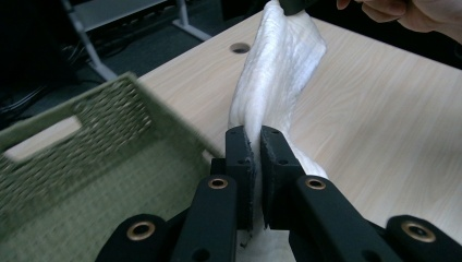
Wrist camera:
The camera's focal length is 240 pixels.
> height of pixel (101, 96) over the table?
It's 10.4 centimeters up.
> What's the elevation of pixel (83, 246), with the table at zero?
It's 0.0 centimeters up.
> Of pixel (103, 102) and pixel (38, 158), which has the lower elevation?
Pixel (38, 158) is lower.
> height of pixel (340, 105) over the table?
It's 0.0 centimeters up.
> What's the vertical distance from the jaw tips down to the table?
I'd estimate 22.3 centimeters.
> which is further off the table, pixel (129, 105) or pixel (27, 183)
It's pixel (129, 105).
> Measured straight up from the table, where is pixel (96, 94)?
It's 11.0 centimeters up.
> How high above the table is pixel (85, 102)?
It's 10.7 centimeters up.
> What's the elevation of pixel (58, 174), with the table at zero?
It's 2.1 centimeters up.
